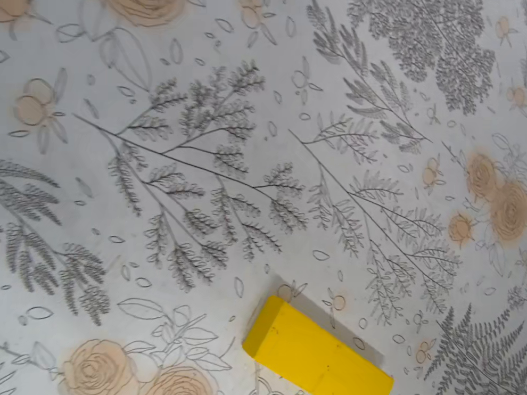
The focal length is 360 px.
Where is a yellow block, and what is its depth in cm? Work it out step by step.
Pixel: (289, 344)
Edges: (305, 389), (336, 338)
Span in the image = sqrt((336 - 305)**2 + (389 - 338)**2) = 60 px
Real span ~ 2.9 cm
Distance = focal length * real span / span in the image = 360 * 2.9 / 60 = 17.4 cm
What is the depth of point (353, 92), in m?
0.20
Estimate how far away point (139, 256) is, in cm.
15.8
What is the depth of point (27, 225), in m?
0.14
